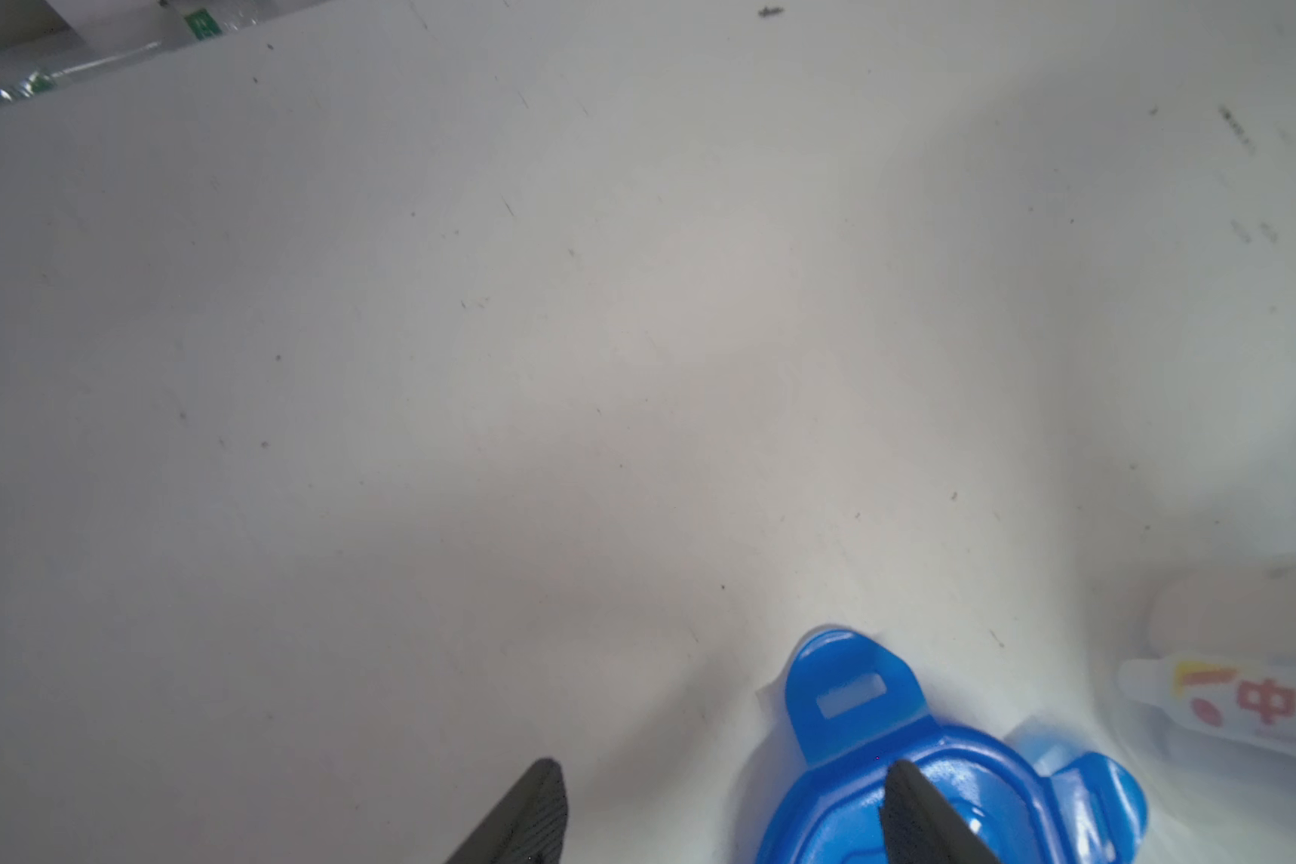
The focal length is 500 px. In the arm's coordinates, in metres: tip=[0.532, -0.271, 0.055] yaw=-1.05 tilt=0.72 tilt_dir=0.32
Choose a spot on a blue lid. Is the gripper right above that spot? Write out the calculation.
Blue lid: at (1061, 825)
Going straight down, the gripper lands at: (681, 735)
Gap right in the picture ~ 0.102 m
Gap up in the picture ~ -0.024 m
Picture right, in the arm's axes = (cos(yaw), sin(yaw)) = (cos(-1.05), sin(-1.05)) = (0.498, -0.867)
Picture up, in the arm's axes = (-sin(yaw), cos(yaw)) = (0.867, 0.498)
Move = gap right * picture right + gap up * picture up = 0.102 * (0.498, -0.867) + (-0.024) * (0.867, 0.498) = (0.030, -0.100) m
New position = tip + move = (0.532, -0.271) + (0.030, -0.100) = (0.562, -0.371) m
Length of the move = sqrt(0.030**2 + (-0.100)**2) = 0.104 m
Lined up (within 0.02 m)? 0.104 >= 0.02, so no
